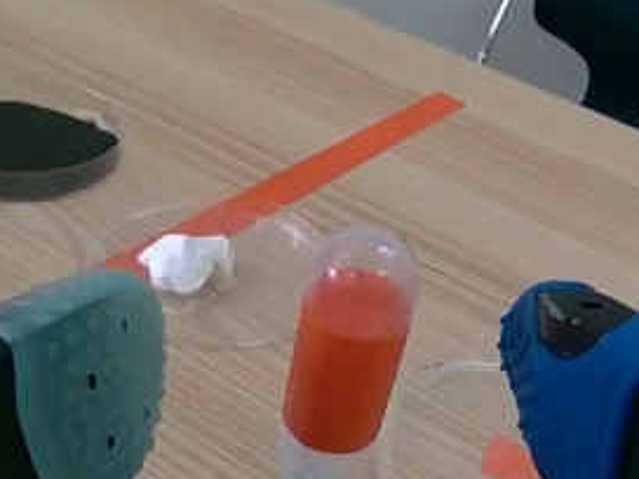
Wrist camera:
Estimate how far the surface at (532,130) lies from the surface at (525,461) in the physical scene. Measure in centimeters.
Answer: 25.9 cm
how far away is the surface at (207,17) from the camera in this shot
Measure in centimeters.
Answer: 57.2 cm
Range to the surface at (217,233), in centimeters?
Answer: 38.3 cm
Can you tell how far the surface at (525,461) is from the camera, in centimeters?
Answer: 29.8 cm
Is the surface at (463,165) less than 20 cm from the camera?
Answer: No
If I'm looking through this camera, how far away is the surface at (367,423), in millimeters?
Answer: 108 mm
